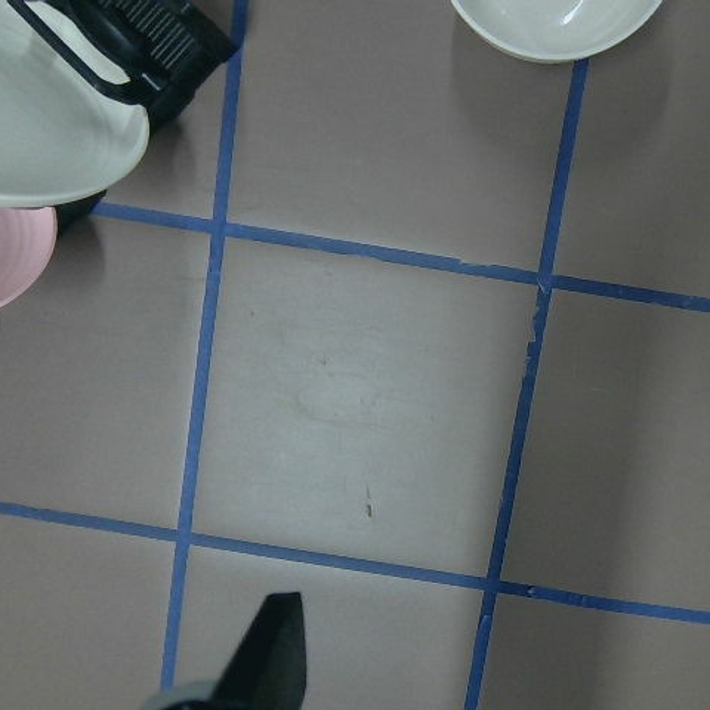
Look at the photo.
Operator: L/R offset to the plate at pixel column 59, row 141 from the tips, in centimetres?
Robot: 26.7 cm to the left
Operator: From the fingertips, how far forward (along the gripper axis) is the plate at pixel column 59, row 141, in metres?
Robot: 0.294 m
